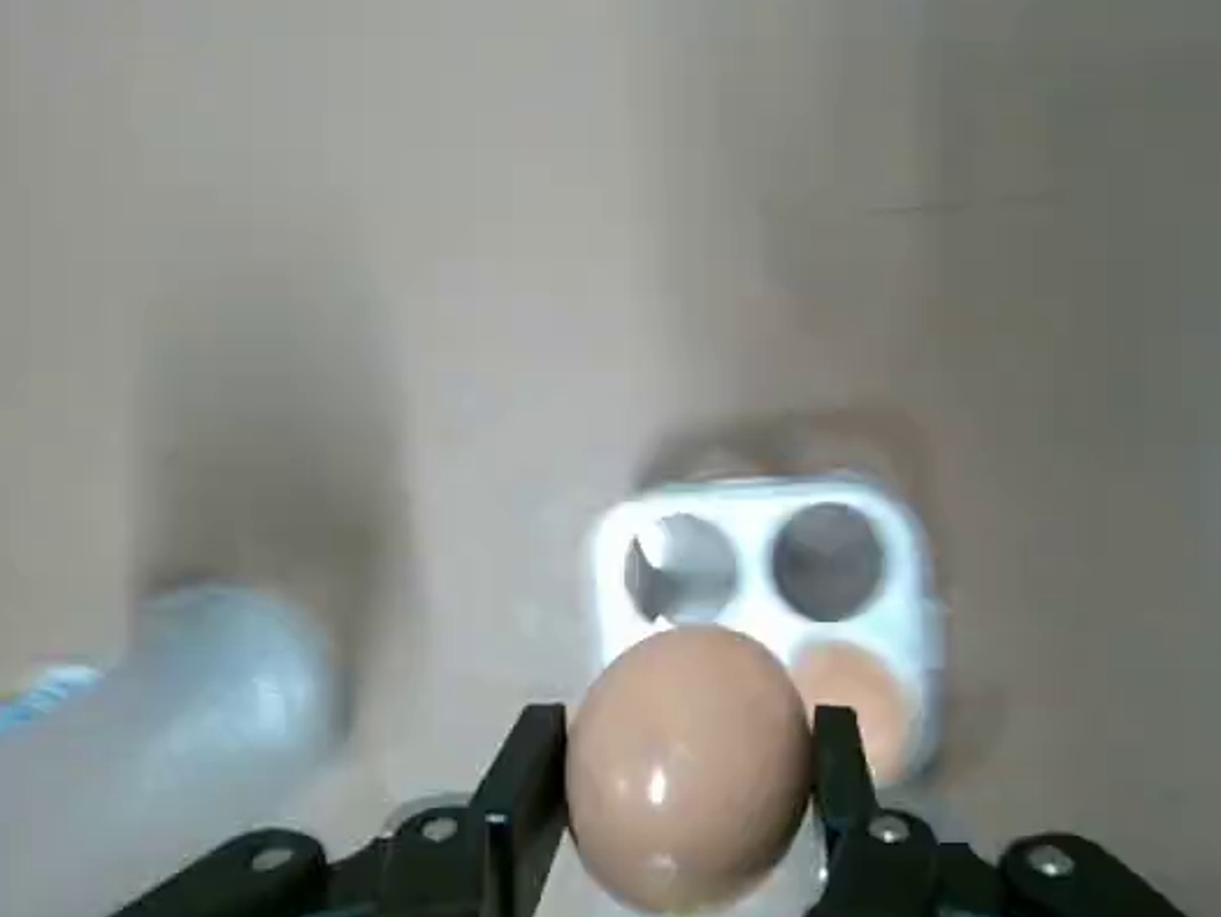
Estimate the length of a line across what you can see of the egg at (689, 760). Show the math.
Physical span: about 4.5 cm
Opposite edges: (689, 627), (689, 915)
Span in pixels = 915 - 627 = 288 px
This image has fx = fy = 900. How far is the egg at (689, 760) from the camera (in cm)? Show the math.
Distance from the camera = focal length * physical span / span in pixels = 900 * 4.5 / 288 = 14.1 cm
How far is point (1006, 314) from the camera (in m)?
0.297
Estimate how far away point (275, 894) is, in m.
0.097
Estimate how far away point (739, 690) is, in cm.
14.5
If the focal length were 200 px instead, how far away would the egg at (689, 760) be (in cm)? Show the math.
Distance from the camera = focal length * physical span / span in pixels = 200 * 4.5 / 288 = 3.1 cm
